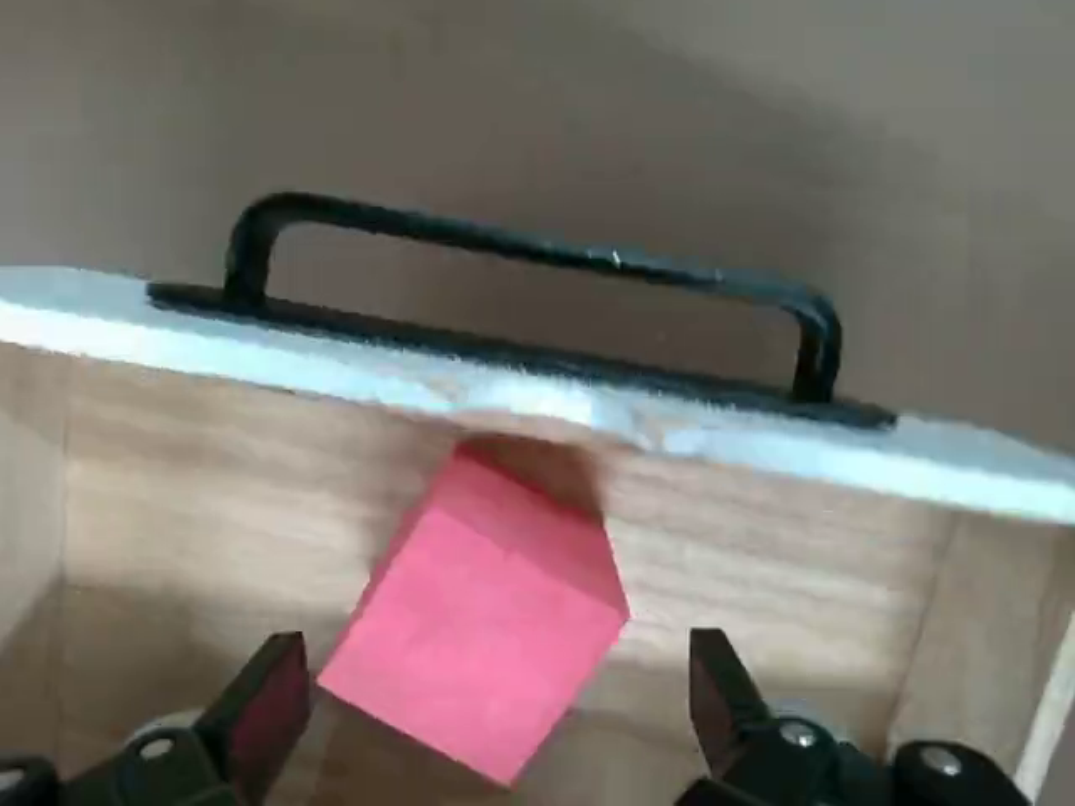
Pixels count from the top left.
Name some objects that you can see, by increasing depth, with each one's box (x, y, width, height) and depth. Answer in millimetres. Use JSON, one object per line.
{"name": "pink cube", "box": [319, 448, 309, 336], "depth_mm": 167}
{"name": "wooden drawer", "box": [0, 269, 1075, 535], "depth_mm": 228}

